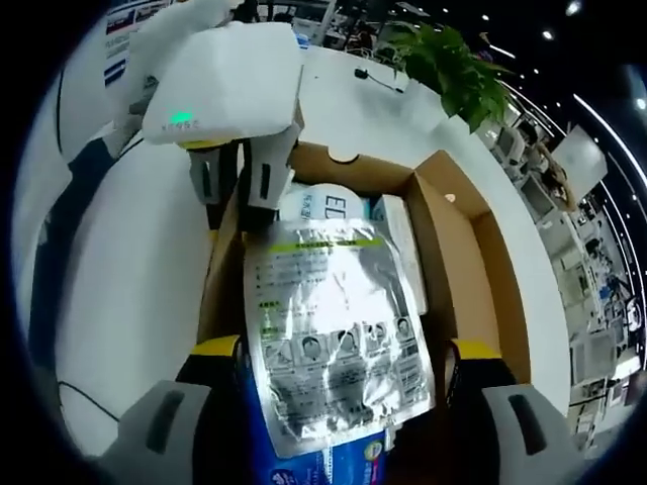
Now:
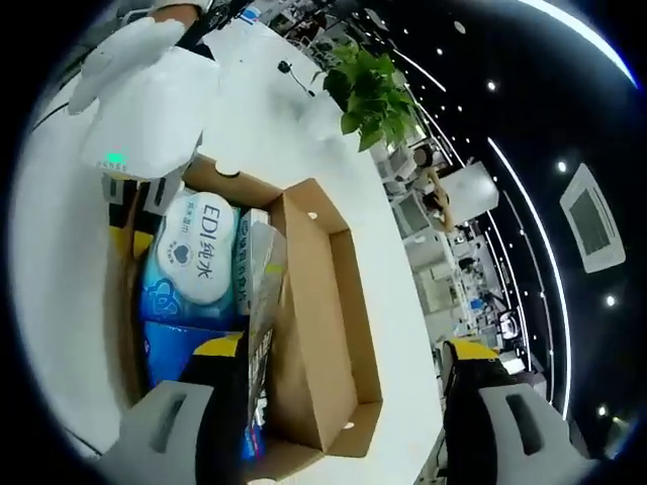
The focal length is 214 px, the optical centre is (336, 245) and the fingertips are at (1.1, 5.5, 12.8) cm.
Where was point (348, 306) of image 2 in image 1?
[499, 299]
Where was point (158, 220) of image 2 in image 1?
[270, 216]
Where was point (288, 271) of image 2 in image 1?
[441, 260]
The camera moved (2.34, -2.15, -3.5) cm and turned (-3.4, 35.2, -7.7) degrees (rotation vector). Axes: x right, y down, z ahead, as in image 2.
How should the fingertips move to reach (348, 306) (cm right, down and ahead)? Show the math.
In image 1: (499, 299)
Lens distortion: too large to triangulate
Estimated depth ≈ 31.8 cm
Right of the camera ≈ 1.9 cm
Down from the camera ≈ 9.3 cm
Offset = (right, down, depth) − fingertips = (1.9, 9.3, 31.8) − (1.1, 5.5, 12.8) = (0.8, 3.8, 19.0) cm
Is that point where the fingertips would close? no
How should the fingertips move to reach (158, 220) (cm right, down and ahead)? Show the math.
In image 1: (270, 216)
Lens distortion: too large to triangulate
Estimated depth ≈ 13.5 cm
Right of the camera ≈ -15.3 cm
Down from the camera ≈ -2.1 cm
Offset = (right, down, depth) − fingertips = (-15.3, -2.1, 13.5) − (1.1, 5.5, 12.8) = (-16.4, -7.6, 0.7) cm
Is that point where the fingertips would close? no
